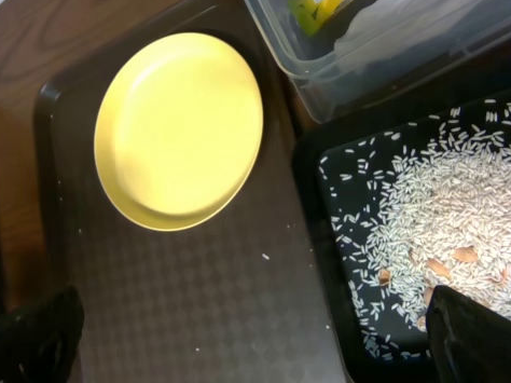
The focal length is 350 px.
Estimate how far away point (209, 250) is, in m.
0.315
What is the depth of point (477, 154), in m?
0.240
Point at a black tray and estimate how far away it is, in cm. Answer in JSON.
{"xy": [341, 133], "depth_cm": 27.5}
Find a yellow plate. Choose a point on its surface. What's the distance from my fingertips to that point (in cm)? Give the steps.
Where the fingertips would meet: pixel (249, 316), depth ≈ 9.5 cm
Yellow plate: pixel (180, 124), depth ≈ 33.6 cm
Ahead = object depth − fingertip depth = 33.6 − 9.5 = 24.1 cm
Right of the fingertips ≈ -6.6 cm
Down from the fingertips ≈ -9.5 cm
Straight-line distance = √(ahead² + right² + down²) = √(24.1² + (-6.6)² + (-9.5)²) = 26.7 cm
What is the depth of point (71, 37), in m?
0.417
